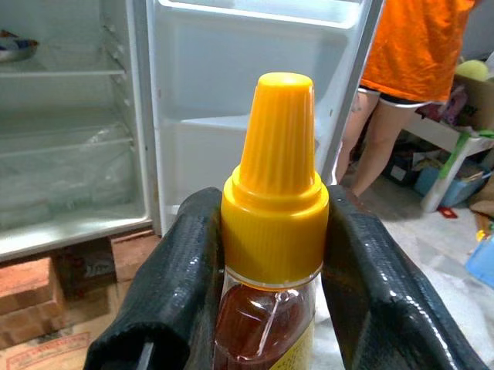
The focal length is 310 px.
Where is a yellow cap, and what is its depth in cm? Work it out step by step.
Location: (275, 202)
Edges: (275, 73), (275, 288)
Apparent span = 288 - 73 = 215 px
Real span ≈ 5.4 cm
Distance = focal length × real span / apparent span = 310 × 5.4 / 215 = 7.8 cm
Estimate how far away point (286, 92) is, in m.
0.068
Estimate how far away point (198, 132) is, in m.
0.629
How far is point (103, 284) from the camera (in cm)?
97.4
